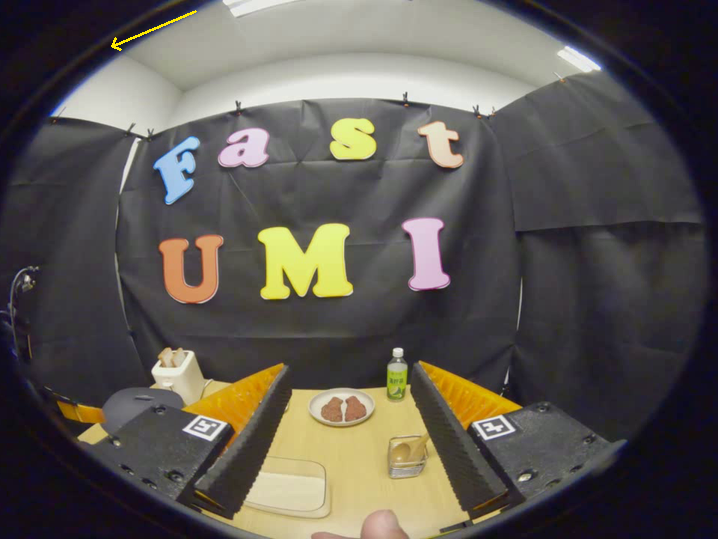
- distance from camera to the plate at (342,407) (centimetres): 63.2
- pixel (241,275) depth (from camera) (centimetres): 85.8
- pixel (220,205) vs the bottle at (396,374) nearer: bottle at (396,374)
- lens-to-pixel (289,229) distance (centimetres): 90.7
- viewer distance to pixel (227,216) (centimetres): 85.0
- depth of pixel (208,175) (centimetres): 80.6
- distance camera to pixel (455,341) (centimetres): 92.8
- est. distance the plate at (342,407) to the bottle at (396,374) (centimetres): 20.9
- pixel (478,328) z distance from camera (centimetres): 93.6
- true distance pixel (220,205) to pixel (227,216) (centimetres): 6.9
